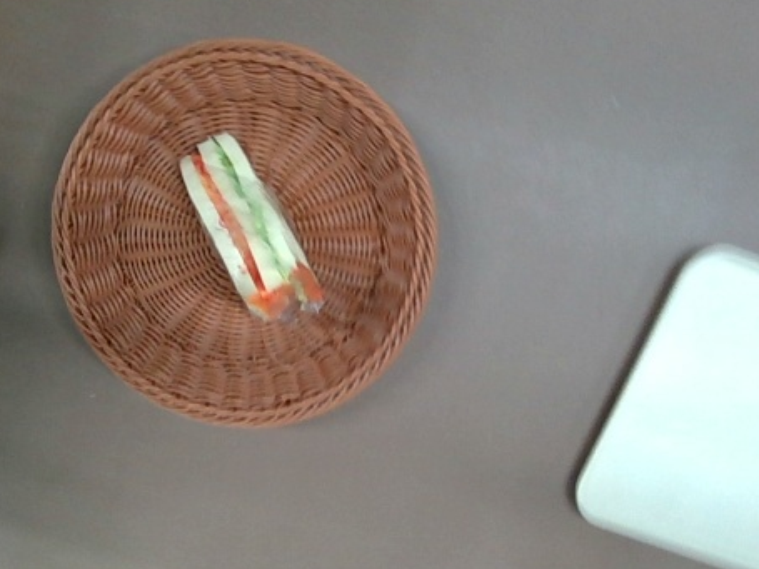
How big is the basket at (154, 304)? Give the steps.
Actual size ≈ 29.2 cm
Edges: (245, 40), (245, 426)
Apparent size = 426 − 40 = 386 px
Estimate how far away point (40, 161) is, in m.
0.54
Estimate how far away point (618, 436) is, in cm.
58.2
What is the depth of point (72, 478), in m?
0.60
